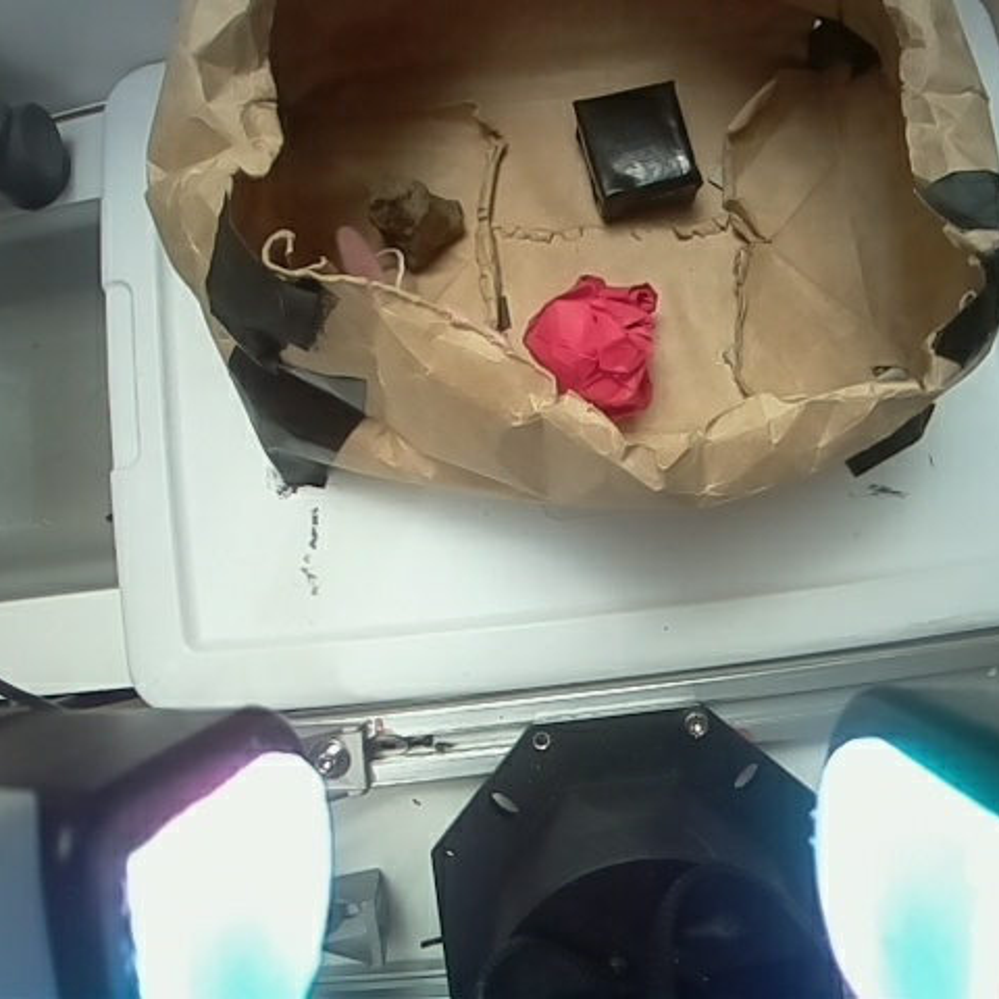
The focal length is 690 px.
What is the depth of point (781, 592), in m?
0.274
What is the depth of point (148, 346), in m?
0.291
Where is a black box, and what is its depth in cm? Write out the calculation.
Location: (637, 150)
Opposite edges: (620, 92), (655, 212)
Size in the image = √((655 − 620)² + (212 − 92)²) = 125 px
True size ≈ 4.9 cm
Depth = focal length × true size / size in the image = 690 × 4.9 / 125 = 27.0 cm
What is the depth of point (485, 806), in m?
0.249
